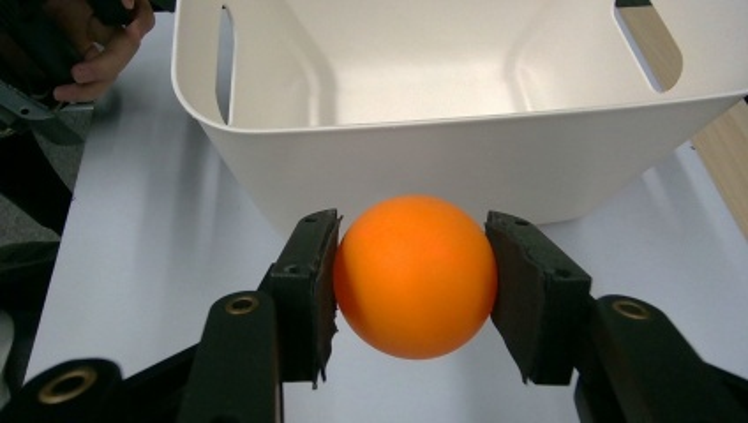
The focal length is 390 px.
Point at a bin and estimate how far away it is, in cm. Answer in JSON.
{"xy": [441, 106], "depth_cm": 33.0}
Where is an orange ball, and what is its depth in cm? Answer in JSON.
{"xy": [413, 277], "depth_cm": 6.7}
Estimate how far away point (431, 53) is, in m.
0.334
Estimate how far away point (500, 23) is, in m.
0.316
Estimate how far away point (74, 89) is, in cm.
25.9
